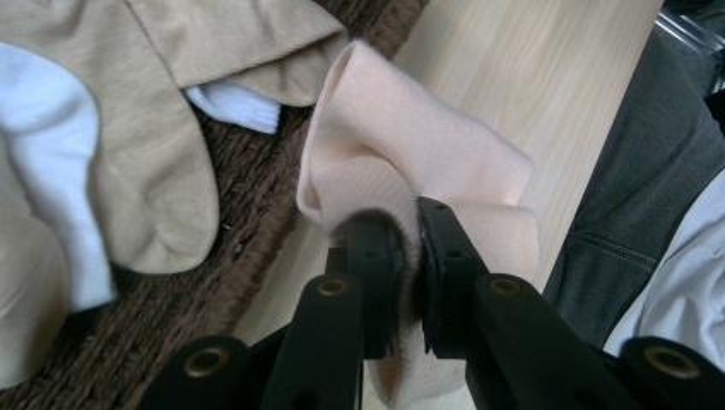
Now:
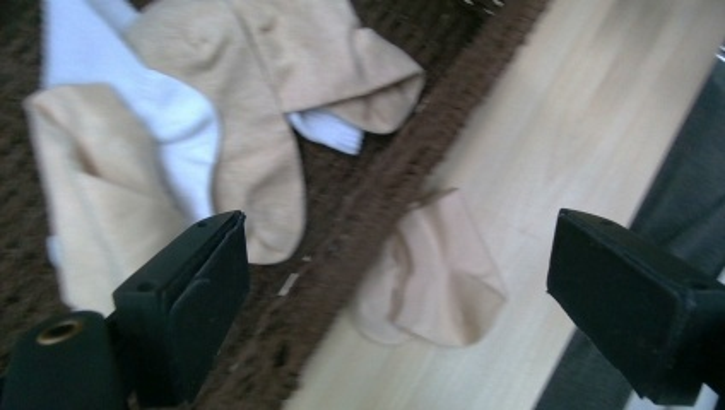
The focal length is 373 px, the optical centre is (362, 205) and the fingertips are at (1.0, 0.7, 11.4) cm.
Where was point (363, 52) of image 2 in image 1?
[268, 7]
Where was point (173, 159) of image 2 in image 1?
[33, 154]
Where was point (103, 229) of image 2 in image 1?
out of view
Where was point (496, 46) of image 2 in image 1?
out of view
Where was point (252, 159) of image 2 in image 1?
[144, 148]
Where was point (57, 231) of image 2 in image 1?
out of view
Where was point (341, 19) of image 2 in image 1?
out of view
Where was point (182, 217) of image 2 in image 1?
[46, 227]
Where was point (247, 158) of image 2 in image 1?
[137, 146]
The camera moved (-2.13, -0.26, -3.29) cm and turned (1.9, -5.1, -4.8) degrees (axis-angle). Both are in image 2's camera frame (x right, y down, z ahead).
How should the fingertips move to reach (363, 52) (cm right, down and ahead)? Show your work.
Match in image 1: (268, 7)
Lens distortion: small
Corrected for the turn = (268, 7) rotated by (-1.9, 5.1, 4.8) degrees = (320, 20)
Disparity in x = 320 - 363 = -43 px
Pixels from centre = 320 - 362 = -42 px
Depth = (focal length * move right - pixels from centre * move ahead) / disparity = (373 * (-2.13) - (-42) * (-3.29)) / (-43) = (-794.49 - 138.18) / (-43) = -932.67 / (-43) = 21.7 cm
Right of the camera = (x - centre x) * depth / focal length = (363 - 362) * 21.7 / 373 = 0.1 cm
Down from the camera = (y - centre y) * depth / focal length = (52 - 205) * 21.7 / 373 = -8.9 cm
From the fingertips = (right, down, depth) - fingertips = (0.1, -8.9, 21.7) - (1.0, 0.7, 11.4) = (-0.9, -9.6, 10.3) cm
Between the fingers? no
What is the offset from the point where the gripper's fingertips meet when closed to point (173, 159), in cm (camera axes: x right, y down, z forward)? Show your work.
Match in image 1: (33, 154)
Lens distortion: small
Corrected for the turn = (33, 154) rotated by (-1.9, 5.1, 4.8) degrees = (94, 146)
Disparity in x = 94 - 173 = -79 px
Pixels from centre = 94 - 362 = -268 px
Depth = (focal length * move right - pixels from centre * move ahead) / disparity = (373 * (-2.13) - (-268) * (-3.29)) / (-79) = (-794.49 - 881.72) / (-79) = -1676.21 / (-79) = 21.2 cm
Right of the camera = (x - centre x) * depth / focal length = (173 - 362) * 21.2 / 373 = -10.7 cm
Down from the camera = (y - centre y) * depth / focal length = (159 - 205) * 21.2 / 373 = -2.6 cm
From the fingertips = (right, down, depth) - fingertips = (-10.7, -2.6, 21.2) - (1.0, 0.7, 11.4) = (-11.7, -3.3, 9.8) cm
Between the fingers? no
